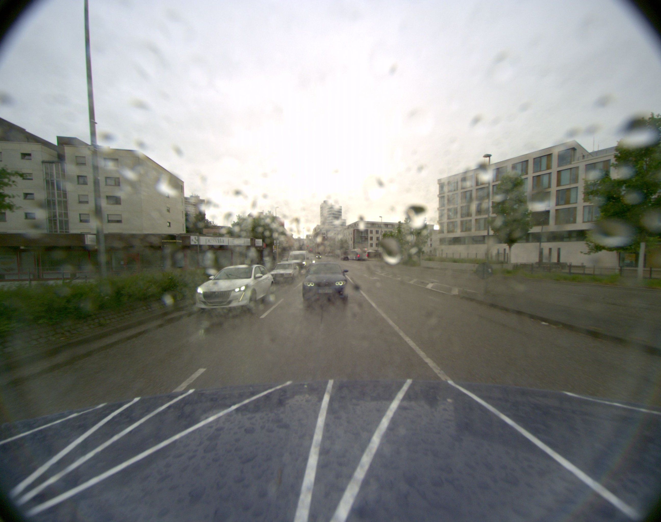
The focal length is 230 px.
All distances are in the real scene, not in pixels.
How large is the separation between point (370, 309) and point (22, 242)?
96.1ft

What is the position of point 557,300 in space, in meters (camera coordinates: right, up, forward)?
(8.14, -1.32, 8.39)

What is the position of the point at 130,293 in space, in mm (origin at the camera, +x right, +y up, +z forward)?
(-5785, -861, 6687)

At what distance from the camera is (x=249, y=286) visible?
765 centimetres

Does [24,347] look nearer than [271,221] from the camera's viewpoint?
Yes

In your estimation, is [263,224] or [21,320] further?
[263,224]

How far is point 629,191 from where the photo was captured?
431 inches

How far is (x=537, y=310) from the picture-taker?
6352 millimetres

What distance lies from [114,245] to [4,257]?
9.08 meters

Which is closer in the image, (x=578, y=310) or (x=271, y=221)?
(x=578, y=310)

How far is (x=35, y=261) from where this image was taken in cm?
2050

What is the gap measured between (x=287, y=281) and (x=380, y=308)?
9219 mm

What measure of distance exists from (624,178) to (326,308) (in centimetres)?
1641

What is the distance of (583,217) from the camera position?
123ft

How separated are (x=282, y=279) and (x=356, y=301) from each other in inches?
302

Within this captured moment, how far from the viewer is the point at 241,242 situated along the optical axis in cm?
2620

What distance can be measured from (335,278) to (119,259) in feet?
82.1

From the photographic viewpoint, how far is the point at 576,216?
126ft

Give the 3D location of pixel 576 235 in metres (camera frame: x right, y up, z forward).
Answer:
(41.78, 4.85, 39.56)

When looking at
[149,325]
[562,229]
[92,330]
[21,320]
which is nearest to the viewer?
[21,320]

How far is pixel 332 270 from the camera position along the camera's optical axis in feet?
34.3

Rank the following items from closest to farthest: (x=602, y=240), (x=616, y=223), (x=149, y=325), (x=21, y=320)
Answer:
(x=21, y=320), (x=149, y=325), (x=616, y=223), (x=602, y=240)

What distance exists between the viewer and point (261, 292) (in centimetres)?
861
